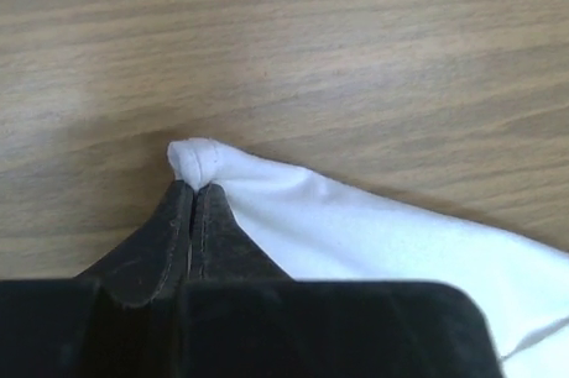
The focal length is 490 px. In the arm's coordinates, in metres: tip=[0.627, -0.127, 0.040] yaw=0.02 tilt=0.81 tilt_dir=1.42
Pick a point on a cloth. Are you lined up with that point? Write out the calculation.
Cloth: at (542, 298)
Where the gripper would land if it went straight down: (198, 190)
Gap right in the picture ≈ 0.007 m
Gap up in the picture ≈ 0.016 m, after correcting for the viewing angle (in raw pixels, the point is below the landing spot)
Picture right, in the arm's axes = (cos(yaw), sin(yaw)) = (cos(0.02), sin(0.02)) = (1.000, 0.020)
Picture up, in the arm's axes = (-sin(yaw), cos(yaw)) = (-0.020, 1.000)
Move = gap right × picture right + gap up × picture up = 0.007 × (1.000, 0.020) + 0.016 × (-0.020, 1.000) = (0.007, 0.016) m
Target = tip + move = (0.627, -0.127) + (0.007, 0.016) = (0.634, -0.111) m
Length of the move = √(0.007² + 0.016²) = 0.017 m
Lined up (within 0.02 m)? 0.017 < 0.02, so yes
